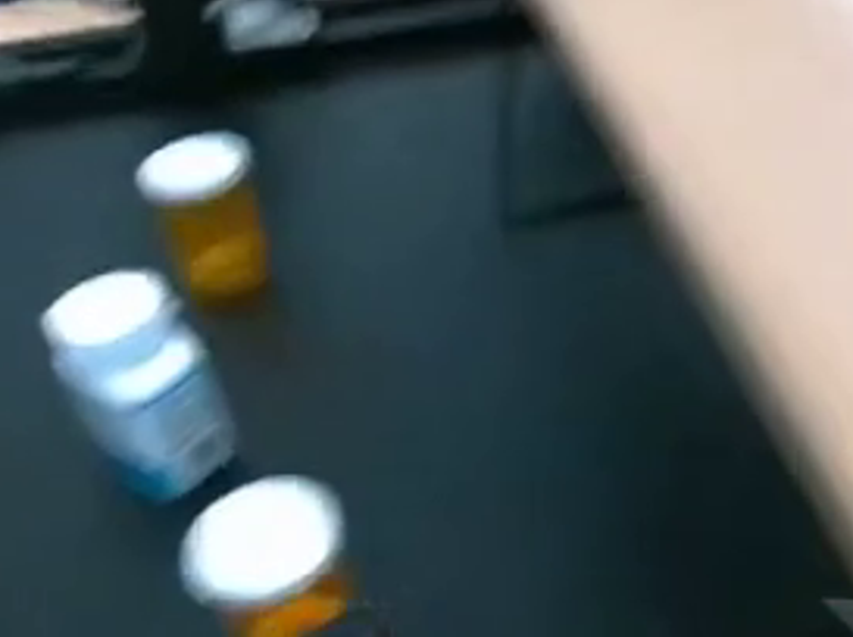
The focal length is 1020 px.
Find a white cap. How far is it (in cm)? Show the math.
Location: (264, 541)
Edges: (182, 543), (339, 543)
Size in the image = 339 − 182 = 157 px
Real size ≈ 5.0 cm
Depth = focal length × real size ÷ size in the image = 1020 × 5.0 ÷ 157 = 32.5 cm
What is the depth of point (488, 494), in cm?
41.1
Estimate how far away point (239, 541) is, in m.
0.317
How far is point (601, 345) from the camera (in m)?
0.466
